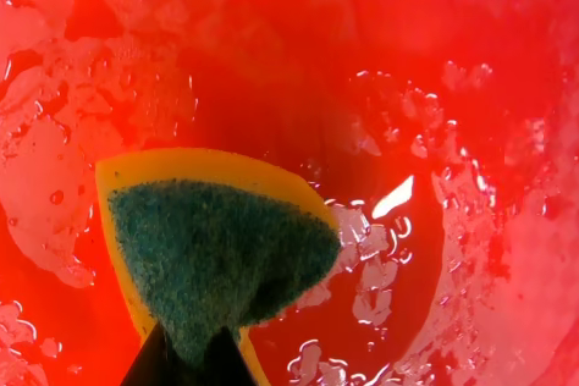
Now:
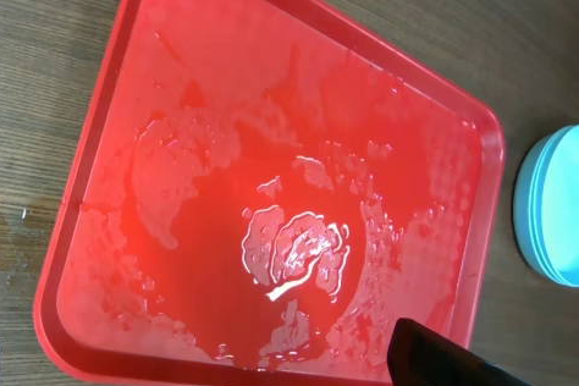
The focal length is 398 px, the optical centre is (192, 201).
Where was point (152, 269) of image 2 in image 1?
[51, 322]
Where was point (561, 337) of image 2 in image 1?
out of view
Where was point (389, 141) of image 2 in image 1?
[486, 57]
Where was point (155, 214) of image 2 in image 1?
[44, 233]
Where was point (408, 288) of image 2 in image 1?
[523, 304]
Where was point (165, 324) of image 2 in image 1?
out of view
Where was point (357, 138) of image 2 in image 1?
[423, 59]
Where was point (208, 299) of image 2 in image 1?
hidden
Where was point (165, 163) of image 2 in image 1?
[51, 143]
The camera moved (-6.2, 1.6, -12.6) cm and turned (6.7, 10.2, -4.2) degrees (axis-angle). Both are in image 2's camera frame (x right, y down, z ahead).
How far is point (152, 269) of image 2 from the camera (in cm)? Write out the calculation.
In image 1: (51, 322)
Lens distortion: small
Corrected for the turn = (51, 322) rotated by (-6.7, -10.2, 4.2) degrees = (-56, 374)
Parallax in x = -56 - 152 = -208 px
Pixels from centre = -56 - 192 = -248 px
Depth = (focal length · move right - pixels from centre · move ahead) / parallax = (398 · (-6.2) - (-248) · (-12.6)) / (-208) = (-2467.6 - 3124.8) / (-208) = -5592.4 / (-208) = 26.9 cm
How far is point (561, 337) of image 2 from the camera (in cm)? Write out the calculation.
In image 1: out of view, so can't triangulate
Estimated depth ≈ 49.1 cm
